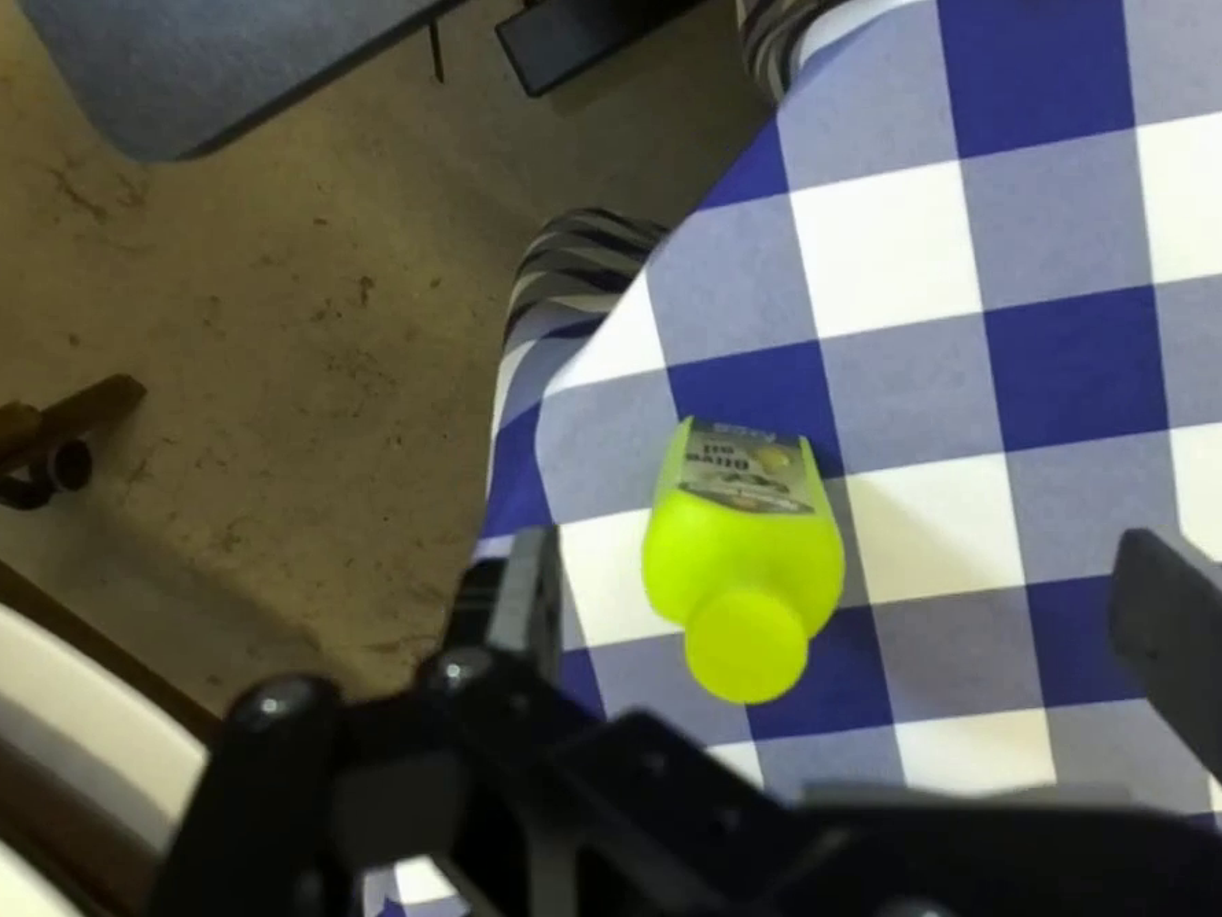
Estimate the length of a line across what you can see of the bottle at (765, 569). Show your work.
True size ≈ 3.9 cm
Edge pixels: (642, 547), (842, 584)
Size in pixels = √((842 - 642)² + (584 - 547)²) = 203 px
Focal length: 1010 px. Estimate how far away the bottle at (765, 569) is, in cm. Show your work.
Distance from the camera = focal length × true size / size in pixels = 1010 × 3.9 / 203 = 19.4 cm
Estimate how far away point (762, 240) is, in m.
0.271
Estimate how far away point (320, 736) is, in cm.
10.2
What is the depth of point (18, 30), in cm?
104.9
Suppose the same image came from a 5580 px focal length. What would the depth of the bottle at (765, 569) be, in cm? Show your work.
Distance from the camera = focal length × true size / size in pixels = 5580 × 3.9 / 203 = 107.2 cm
